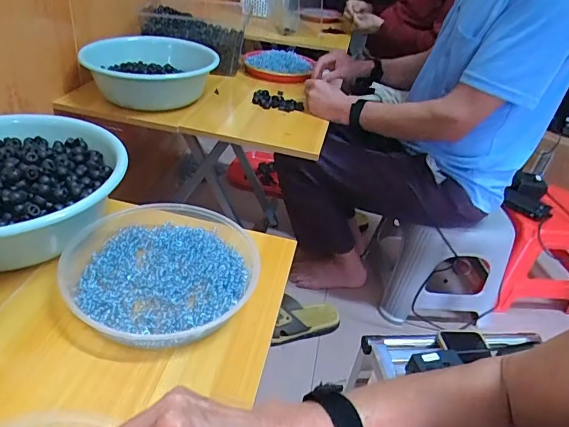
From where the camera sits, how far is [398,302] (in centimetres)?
115.6

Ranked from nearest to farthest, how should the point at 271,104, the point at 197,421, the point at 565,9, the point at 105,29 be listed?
the point at 197,421 → the point at 565,9 → the point at 271,104 → the point at 105,29

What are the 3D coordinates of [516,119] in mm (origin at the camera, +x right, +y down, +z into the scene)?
(432, -176, 849)

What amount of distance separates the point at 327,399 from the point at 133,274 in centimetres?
29.2

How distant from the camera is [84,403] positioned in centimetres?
40.0

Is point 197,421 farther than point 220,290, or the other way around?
point 220,290

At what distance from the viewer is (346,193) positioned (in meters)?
1.073

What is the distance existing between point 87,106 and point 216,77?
334 mm

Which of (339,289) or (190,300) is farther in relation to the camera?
(339,289)

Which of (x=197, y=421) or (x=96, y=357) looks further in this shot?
(x=96, y=357)

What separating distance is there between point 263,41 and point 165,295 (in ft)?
3.986

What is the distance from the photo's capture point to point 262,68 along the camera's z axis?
1126 mm

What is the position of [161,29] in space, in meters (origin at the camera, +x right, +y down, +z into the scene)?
(-0.317, -0.472, 1.091)

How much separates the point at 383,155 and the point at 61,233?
72.9cm

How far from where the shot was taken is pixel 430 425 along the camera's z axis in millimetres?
327

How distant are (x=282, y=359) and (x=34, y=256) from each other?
0.693 meters

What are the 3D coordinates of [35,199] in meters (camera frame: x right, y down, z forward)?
(-0.293, -0.016, 0.488)

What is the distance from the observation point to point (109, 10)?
3.567 ft

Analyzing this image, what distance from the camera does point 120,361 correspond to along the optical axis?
16.94 inches

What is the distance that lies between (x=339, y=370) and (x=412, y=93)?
2.245 feet

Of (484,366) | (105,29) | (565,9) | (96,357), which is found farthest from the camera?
(105,29)

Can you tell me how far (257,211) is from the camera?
1.595 meters

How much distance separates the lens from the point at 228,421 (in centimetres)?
29.5
